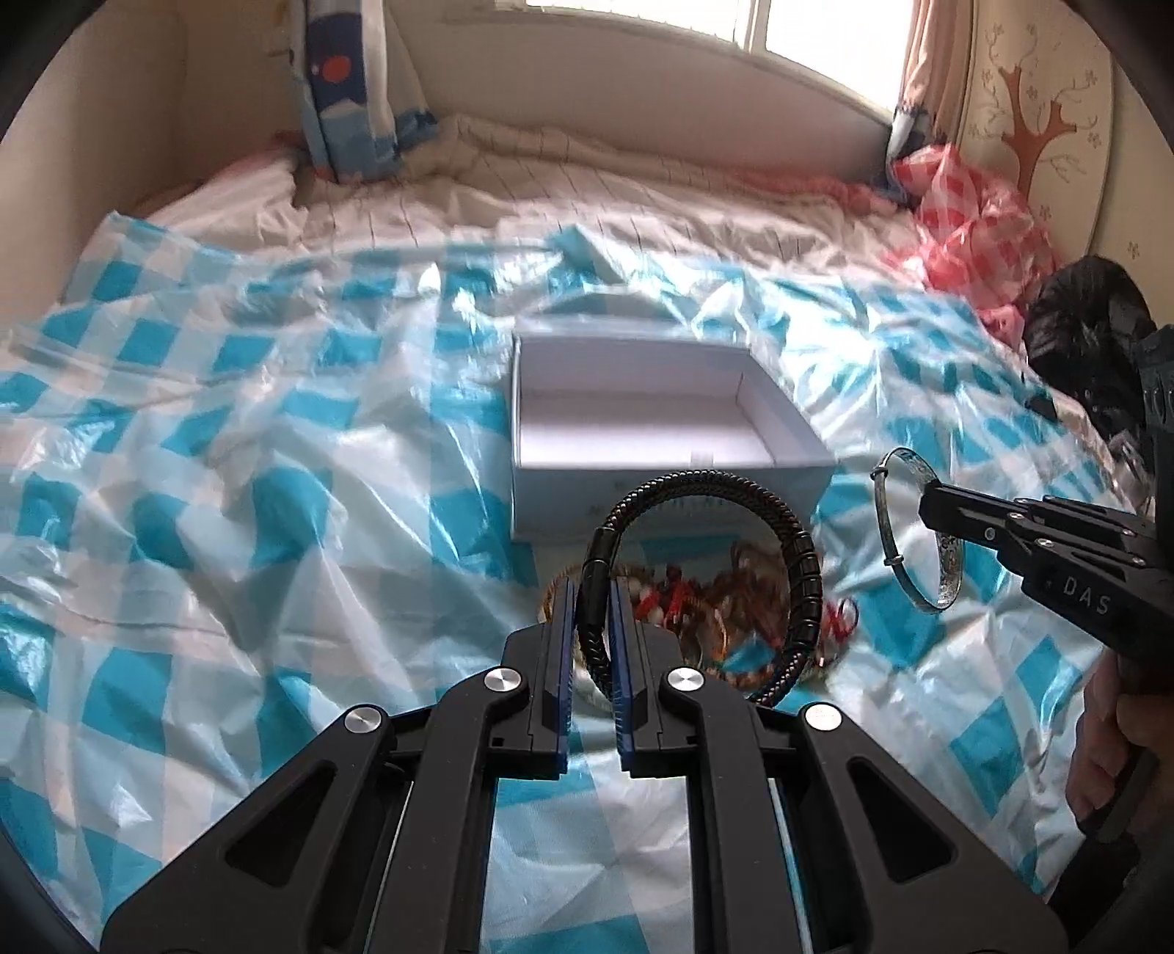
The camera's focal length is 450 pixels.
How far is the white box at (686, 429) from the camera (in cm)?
29.0
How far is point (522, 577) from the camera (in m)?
0.21
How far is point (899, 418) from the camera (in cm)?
29.8
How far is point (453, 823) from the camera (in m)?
0.04
